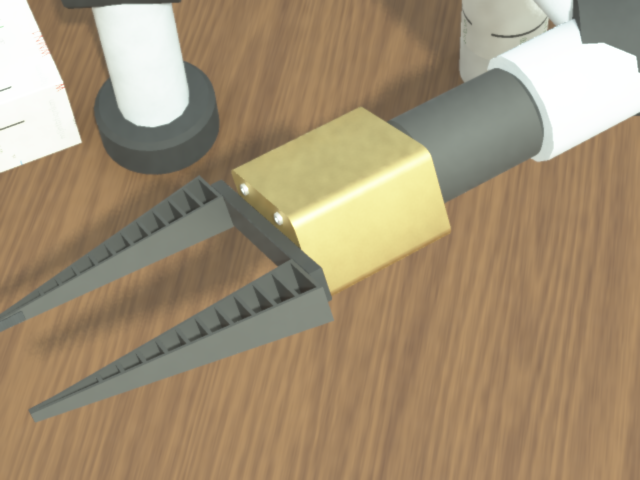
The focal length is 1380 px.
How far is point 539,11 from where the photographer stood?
36.59 inches

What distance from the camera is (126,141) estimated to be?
0.946 m

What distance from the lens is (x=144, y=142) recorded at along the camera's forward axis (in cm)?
94.3

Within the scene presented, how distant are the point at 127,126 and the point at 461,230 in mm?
239

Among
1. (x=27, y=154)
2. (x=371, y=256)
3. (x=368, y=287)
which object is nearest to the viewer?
(x=371, y=256)

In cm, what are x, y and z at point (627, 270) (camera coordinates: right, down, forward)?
(20.1, 2.0, 90.6)

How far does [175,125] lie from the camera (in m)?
0.950

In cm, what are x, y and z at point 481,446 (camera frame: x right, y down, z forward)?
(9.8, 12.5, 84.0)

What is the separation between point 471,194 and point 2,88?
1.070 ft

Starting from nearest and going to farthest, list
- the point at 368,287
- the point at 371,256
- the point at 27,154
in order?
1. the point at 371,256
2. the point at 368,287
3. the point at 27,154

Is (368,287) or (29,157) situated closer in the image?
(368,287)

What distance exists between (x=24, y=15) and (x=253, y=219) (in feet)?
1.548

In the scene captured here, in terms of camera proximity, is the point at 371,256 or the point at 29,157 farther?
the point at 29,157

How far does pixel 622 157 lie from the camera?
958mm

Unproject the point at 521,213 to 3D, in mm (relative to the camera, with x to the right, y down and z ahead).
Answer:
(136, -18, 936)

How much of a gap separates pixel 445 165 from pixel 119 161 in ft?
1.472

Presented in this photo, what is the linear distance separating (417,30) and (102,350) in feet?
1.126

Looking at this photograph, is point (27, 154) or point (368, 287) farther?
point (27, 154)

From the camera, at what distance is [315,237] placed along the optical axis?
1.754ft

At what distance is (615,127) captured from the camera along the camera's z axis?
0.973 m

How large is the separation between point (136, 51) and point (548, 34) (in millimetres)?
369

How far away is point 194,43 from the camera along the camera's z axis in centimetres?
104.0

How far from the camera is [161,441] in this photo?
2.799ft
